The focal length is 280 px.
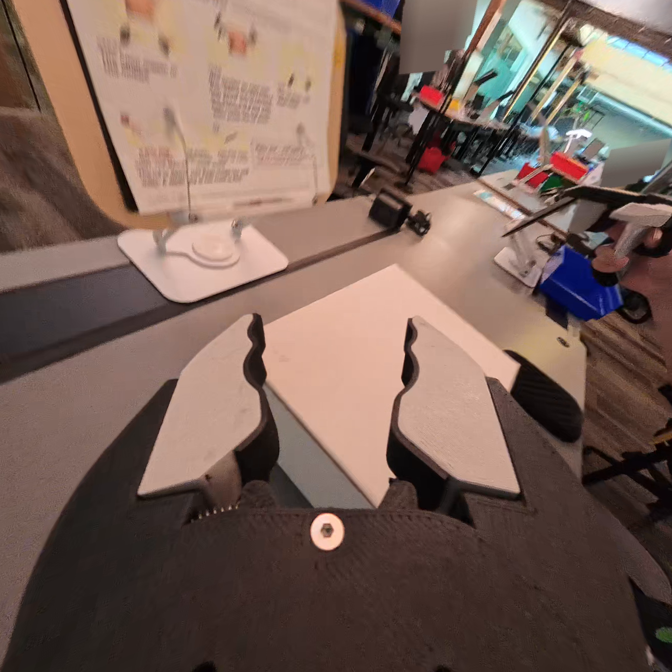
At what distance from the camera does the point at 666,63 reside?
4.127m

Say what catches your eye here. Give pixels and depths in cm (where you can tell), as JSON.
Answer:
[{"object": "white stand", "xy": [203, 261], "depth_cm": 44.3}, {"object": "dark strip", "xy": [72, 316], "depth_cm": 32.4}, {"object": "blue bin", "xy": [578, 291]}, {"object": "white box", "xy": [349, 349], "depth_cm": 29.8}]

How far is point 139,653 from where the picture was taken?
1.50 inches

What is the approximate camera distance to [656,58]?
164.29 inches

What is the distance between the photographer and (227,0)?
0.254 metres

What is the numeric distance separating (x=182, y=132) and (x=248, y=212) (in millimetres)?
93

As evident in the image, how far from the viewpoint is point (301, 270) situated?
20.92 inches

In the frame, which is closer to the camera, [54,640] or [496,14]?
[54,640]

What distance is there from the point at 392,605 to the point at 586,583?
0.110 ft

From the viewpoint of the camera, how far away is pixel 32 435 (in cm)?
24.6

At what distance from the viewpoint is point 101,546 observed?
52mm

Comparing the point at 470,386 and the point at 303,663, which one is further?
the point at 470,386

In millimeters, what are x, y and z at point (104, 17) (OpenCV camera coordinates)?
(-167, -231, 204)

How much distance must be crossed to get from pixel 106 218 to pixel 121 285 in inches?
57.29

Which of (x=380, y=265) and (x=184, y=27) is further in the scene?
(x=380, y=265)

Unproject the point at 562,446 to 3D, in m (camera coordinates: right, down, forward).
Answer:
(0.385, 0.188, 0.478)

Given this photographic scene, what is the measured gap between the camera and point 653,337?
3099 millimetres

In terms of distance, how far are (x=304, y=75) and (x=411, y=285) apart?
0.298m
